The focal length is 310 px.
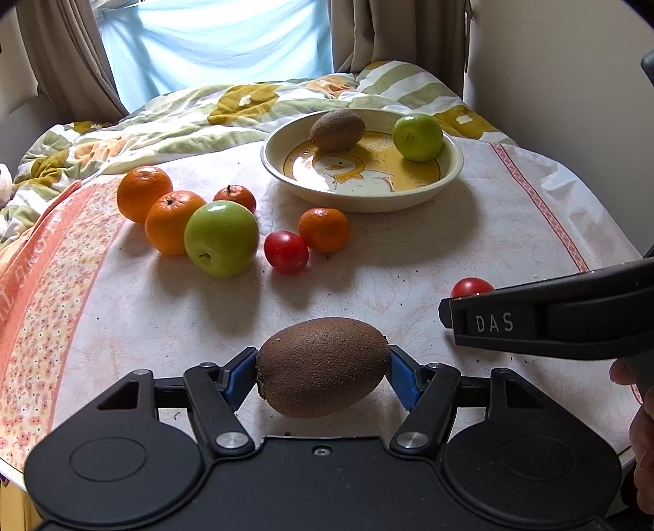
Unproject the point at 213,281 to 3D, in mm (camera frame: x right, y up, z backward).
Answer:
(-83, 1, -222)

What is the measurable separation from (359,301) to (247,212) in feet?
0.327

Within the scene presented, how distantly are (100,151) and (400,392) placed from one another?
1201 mm

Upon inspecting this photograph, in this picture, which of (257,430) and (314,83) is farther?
(314,83)

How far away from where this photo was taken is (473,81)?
1023mm

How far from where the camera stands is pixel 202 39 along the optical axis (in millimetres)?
1049

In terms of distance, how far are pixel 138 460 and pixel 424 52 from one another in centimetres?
153.5

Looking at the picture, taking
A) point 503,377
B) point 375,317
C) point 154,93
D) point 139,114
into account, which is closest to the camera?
point 503,377

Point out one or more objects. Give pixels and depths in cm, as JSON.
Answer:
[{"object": "cloth", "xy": [409, 253], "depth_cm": 22.7}, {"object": "brown kiwi", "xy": [323, 368], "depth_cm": 12.3}, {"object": "rumpled quilt", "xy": [184, 119], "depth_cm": 88.8}, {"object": "plate", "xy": [356, 196], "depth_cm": 21.6}]

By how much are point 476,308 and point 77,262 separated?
0.354 m

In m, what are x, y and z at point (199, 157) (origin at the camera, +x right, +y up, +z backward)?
(-0.161, 0.165, -0.355)

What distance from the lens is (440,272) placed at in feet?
0.703

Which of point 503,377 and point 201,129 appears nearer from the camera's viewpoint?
point 503,377

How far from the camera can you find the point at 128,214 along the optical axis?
252 millimetres

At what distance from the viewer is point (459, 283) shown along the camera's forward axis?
0.184m

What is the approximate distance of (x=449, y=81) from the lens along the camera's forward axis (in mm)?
1108

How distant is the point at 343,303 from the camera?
0.203 meters

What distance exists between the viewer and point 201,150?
2.454 feet
